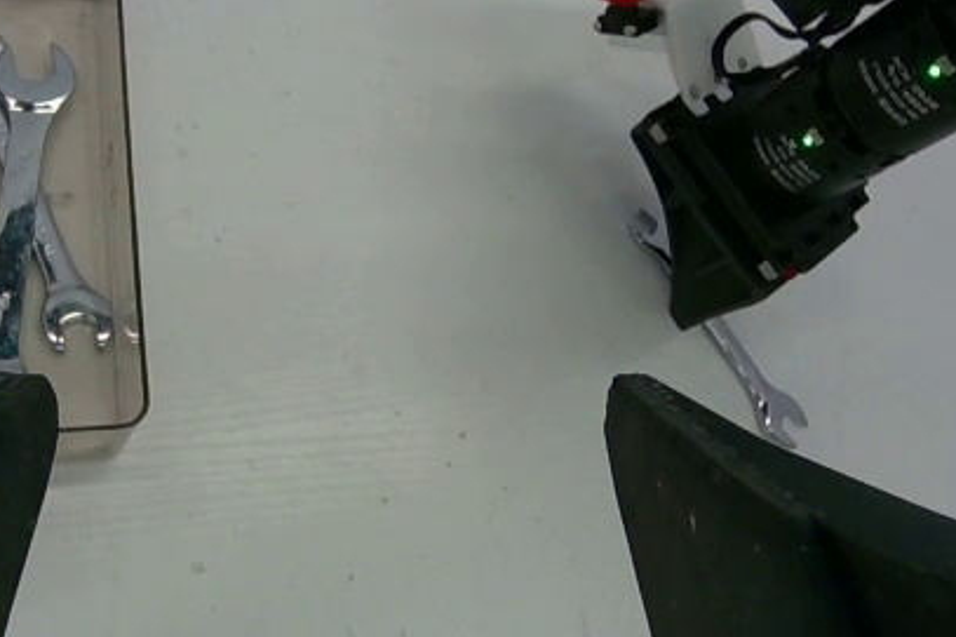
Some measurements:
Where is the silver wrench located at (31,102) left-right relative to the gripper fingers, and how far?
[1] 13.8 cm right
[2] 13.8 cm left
2
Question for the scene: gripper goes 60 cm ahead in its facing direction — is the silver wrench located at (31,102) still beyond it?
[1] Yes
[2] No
2
